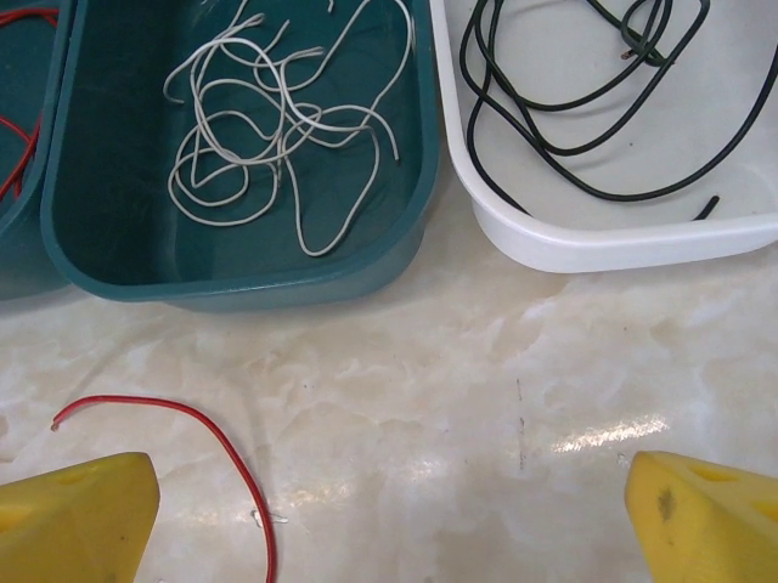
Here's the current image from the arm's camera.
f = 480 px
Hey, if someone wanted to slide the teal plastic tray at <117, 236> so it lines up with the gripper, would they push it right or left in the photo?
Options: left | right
right
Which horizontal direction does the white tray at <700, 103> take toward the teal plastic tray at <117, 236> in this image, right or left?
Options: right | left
left
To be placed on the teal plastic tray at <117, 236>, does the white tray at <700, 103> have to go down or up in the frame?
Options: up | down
down
